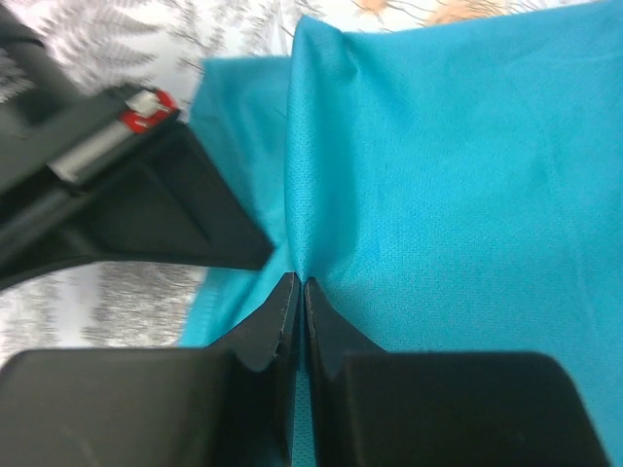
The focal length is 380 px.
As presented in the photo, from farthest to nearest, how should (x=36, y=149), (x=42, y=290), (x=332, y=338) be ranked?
(x=42, y=290)
(x=36, y=149)
(x=332, y=338)

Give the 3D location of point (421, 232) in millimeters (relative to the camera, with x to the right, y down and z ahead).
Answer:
(51, -2, 165)

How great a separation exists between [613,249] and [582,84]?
72 mm

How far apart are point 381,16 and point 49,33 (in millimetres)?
216

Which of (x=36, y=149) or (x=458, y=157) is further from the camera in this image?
(x=458, y=157)

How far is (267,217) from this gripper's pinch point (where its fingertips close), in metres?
0.058

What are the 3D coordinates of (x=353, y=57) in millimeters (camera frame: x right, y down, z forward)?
(24, -85, 179)

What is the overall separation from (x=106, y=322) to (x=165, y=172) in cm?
11.5

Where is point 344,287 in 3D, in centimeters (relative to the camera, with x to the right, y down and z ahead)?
(1.8, 2.2, 16.9)

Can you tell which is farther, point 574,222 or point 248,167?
point 248,167

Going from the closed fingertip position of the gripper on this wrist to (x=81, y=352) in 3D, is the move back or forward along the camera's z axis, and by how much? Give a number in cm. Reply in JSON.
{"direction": "back", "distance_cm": 11.6}

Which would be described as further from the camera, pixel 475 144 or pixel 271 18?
pixel 271 18

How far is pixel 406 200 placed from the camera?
0.553ft

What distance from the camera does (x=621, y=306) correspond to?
0.486 ft

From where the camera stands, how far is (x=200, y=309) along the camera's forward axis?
0.671 ft

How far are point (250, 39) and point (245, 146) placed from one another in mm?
66

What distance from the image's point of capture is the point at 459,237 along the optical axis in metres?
0.162

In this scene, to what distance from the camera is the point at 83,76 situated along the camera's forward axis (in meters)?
0.241

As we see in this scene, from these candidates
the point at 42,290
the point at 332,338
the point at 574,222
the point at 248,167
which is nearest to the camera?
the point at 332,338

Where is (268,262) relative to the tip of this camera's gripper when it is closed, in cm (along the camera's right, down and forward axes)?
(-1.7, -0.5, 4.4)

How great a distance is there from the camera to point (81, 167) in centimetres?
13.5

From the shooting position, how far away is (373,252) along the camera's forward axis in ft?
0.552

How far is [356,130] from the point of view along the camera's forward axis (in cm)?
17.6

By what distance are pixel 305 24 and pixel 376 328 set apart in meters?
0.144

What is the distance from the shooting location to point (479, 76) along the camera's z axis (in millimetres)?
169

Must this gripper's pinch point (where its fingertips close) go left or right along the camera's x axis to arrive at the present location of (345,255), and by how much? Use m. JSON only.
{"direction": "right", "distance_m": 0.020}

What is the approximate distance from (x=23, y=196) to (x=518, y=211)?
7.57 inches
